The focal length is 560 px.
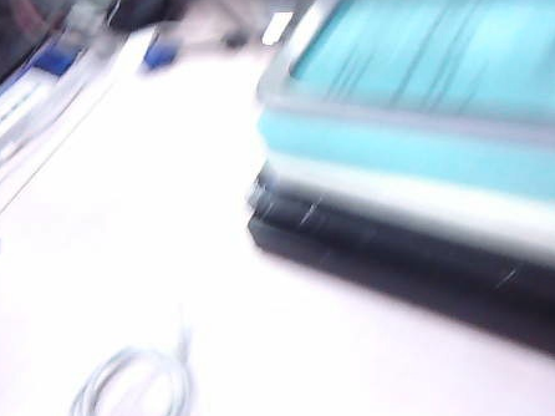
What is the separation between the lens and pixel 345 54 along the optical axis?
1.194 feet

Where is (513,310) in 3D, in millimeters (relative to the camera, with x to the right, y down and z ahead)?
(122, 53, 292)

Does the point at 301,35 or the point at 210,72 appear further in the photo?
the point at 210,72

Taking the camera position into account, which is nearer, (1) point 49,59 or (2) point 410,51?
(2) point 410,51

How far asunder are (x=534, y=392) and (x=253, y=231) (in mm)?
202

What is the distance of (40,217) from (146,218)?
0.445 ft

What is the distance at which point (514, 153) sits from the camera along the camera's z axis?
0.27 m

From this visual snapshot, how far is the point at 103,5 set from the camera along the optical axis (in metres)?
0.77

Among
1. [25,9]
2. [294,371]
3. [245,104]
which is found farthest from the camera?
[25,9]

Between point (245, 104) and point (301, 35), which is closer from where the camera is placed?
point (301, 35)

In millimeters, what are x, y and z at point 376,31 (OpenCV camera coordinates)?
(63, -112, 365)

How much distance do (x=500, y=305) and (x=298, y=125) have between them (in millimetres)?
152

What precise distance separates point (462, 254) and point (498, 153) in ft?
0.20

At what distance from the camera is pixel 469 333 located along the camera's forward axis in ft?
1.04

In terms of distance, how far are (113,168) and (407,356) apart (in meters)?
0.36

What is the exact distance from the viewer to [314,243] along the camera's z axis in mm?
368

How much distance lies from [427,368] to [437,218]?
0.08 meters

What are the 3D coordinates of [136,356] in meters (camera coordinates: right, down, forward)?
(-0.101, 0.107, 0.402)

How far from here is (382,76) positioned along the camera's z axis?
0.34 meters

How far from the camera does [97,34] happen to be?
740mm

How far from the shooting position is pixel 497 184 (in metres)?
0.28

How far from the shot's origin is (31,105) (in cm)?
67.1

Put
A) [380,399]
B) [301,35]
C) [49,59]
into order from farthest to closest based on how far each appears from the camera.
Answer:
1. [49,59]
2. [301,35]
3. [380,399]
